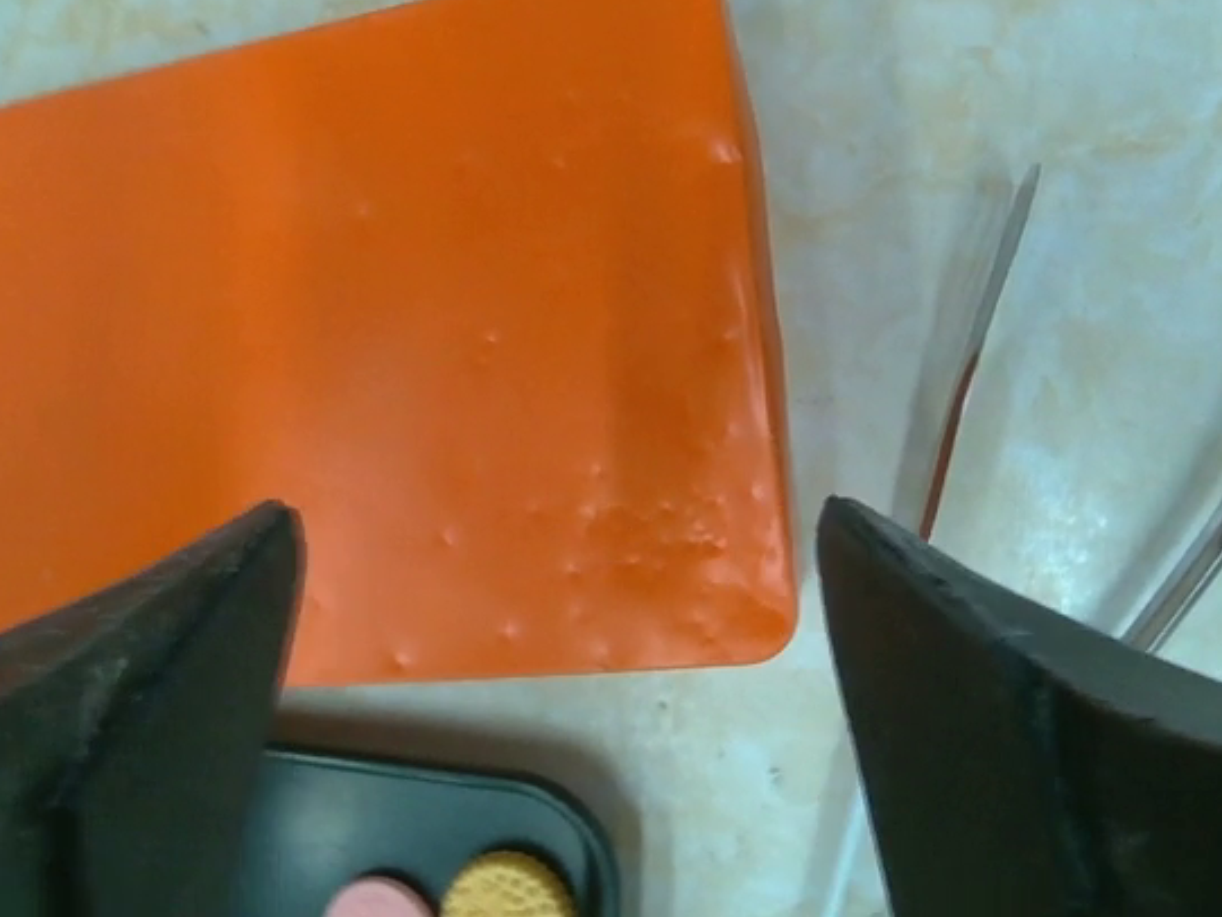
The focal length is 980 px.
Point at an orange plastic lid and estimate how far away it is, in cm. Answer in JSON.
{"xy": [342, 267], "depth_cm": 29.2}
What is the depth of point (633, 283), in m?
0.270
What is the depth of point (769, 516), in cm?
26.2
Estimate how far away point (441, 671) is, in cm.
28.4
